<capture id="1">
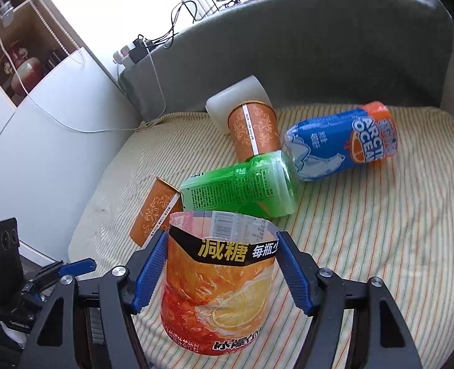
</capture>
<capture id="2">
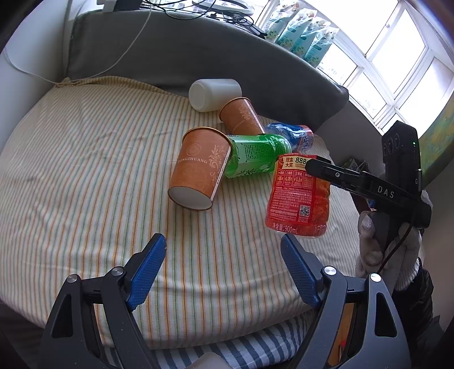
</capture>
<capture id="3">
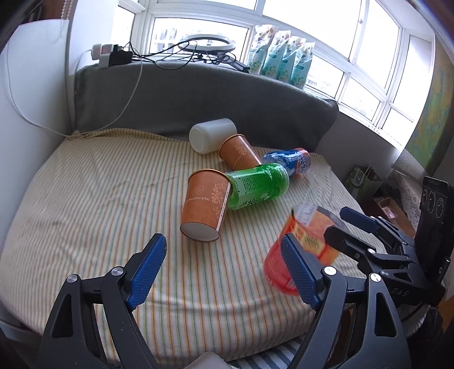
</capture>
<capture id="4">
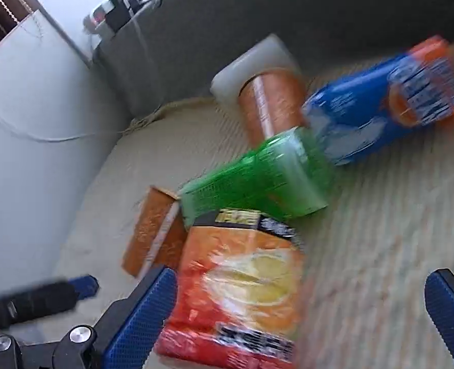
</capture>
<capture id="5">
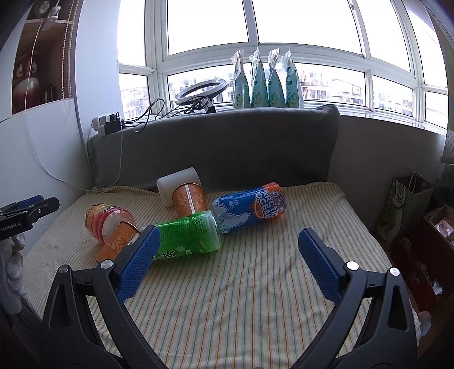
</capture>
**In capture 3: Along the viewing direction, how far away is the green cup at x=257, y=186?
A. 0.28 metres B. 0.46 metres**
A

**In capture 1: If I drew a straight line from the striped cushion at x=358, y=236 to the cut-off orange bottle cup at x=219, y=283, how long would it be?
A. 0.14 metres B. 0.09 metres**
A

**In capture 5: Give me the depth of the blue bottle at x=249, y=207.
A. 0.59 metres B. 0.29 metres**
B

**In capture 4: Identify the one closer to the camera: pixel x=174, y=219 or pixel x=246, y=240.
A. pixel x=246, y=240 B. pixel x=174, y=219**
A

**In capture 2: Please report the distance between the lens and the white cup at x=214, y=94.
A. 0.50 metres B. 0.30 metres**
B

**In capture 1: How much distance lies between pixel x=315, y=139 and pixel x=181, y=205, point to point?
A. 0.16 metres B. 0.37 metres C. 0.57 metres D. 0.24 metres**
A

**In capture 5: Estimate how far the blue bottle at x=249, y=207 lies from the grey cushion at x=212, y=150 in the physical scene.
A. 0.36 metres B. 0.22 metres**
B

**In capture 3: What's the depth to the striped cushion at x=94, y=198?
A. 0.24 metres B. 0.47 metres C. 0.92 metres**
A

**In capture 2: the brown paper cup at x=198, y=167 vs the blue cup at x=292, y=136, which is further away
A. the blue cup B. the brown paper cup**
A

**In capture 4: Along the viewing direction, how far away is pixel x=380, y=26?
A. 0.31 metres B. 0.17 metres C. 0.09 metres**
A

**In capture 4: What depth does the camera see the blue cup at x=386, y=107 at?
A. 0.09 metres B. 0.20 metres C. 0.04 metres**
B

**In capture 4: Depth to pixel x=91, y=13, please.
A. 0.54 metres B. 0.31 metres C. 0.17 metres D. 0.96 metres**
A

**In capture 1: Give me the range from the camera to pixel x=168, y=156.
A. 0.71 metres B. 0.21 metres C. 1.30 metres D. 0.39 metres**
D

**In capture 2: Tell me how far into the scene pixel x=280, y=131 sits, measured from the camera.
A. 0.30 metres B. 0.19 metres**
A

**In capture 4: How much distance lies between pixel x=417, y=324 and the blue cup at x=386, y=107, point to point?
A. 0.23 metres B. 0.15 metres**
B

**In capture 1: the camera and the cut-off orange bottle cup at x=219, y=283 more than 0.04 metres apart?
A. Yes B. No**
A

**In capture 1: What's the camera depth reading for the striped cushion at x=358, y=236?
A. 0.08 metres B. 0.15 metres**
B

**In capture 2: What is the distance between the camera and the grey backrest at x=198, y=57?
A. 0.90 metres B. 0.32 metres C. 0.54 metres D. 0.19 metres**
B

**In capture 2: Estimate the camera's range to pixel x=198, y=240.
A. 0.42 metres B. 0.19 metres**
B

